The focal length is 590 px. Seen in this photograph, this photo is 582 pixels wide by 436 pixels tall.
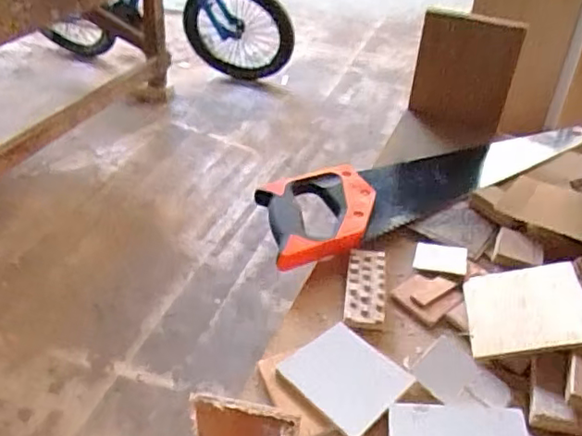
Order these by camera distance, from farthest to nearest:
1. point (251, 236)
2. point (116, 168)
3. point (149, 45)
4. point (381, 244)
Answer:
1. point (149, 45)
2. point (116, 168)
3. point (251, 236)
4. point (381, 244)

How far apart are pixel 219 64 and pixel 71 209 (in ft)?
3.76

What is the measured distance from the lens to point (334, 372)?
0.48 meters

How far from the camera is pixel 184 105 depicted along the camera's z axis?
8.355ft

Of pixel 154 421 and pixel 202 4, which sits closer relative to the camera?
pixel 154 421

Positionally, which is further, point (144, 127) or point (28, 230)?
point (144, 127)

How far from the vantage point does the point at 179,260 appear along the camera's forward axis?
5.934 feet

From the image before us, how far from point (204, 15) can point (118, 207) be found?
105.9cm

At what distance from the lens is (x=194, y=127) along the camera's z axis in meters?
2.45

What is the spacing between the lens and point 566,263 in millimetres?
528

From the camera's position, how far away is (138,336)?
5.324ft

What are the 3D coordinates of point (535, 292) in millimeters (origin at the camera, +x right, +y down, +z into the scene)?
(219, 67, 520)

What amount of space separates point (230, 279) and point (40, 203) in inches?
29.89

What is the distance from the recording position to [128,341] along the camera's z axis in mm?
1601

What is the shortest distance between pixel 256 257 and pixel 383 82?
1.19 m

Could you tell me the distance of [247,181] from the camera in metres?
2.08

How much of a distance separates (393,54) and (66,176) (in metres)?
1.43

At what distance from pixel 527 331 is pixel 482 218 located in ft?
0.56

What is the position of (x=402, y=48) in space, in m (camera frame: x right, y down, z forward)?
(0.483, -0.739, 2.550)

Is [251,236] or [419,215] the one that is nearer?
[419,215]

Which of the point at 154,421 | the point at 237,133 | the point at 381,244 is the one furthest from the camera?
the point at 237,133

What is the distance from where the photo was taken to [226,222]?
77.53 inches

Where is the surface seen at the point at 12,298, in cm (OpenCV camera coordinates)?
(-79.3, 23.1, 172.0)
